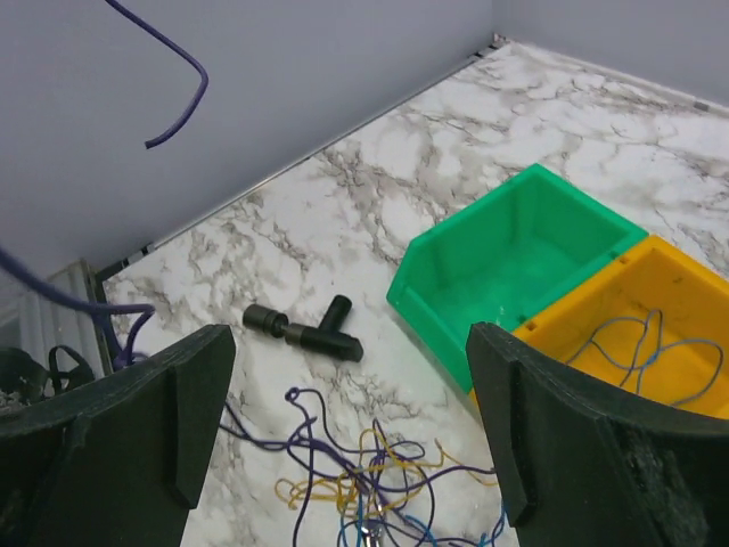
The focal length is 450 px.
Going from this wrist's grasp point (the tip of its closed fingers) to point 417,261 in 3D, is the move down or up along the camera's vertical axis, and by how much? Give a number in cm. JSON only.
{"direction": "up", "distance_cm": 3.2}

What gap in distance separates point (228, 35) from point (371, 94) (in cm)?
23.6

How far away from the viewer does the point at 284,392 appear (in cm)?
41.9

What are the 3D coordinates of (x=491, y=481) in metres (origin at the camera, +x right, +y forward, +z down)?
(0.093, 0.332, 0.153)

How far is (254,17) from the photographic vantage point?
551mm

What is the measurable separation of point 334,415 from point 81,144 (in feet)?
1.459

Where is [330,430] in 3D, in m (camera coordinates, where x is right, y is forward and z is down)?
(-0.032, 0.386, 0.133)

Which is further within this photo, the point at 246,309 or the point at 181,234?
the point at 181,234

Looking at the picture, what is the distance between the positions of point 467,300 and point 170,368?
35.5 centimetres

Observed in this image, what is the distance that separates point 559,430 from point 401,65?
2.343ft

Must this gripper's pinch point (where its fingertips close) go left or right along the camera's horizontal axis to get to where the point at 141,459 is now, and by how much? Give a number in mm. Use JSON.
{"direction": "left", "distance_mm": 40}

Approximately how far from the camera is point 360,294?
0.468 m

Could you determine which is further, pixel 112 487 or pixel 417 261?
pixel 417 261

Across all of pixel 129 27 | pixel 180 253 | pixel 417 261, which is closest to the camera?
pixel 417 261

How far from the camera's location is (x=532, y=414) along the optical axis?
9.5 cm

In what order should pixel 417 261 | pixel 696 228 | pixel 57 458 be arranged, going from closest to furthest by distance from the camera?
pixel 57 458, pixel 417 261, pixel 696 228

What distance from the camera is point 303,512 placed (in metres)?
0.350

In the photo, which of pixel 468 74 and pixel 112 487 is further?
pixel 468 74

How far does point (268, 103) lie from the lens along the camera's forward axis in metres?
0.622

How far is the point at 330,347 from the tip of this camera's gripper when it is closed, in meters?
0.269

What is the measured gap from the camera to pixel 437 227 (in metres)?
0.392

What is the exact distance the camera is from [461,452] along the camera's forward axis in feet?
1.145

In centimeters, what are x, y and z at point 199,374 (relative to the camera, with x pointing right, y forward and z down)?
(-4.5, 12.0, 2.7)

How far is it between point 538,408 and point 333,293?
39.2cm

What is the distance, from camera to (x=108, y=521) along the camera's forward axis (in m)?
0.079

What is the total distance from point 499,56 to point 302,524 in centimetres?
68.3

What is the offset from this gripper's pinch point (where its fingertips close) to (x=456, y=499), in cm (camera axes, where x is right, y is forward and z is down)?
(7.2, 18.1, 14.6)
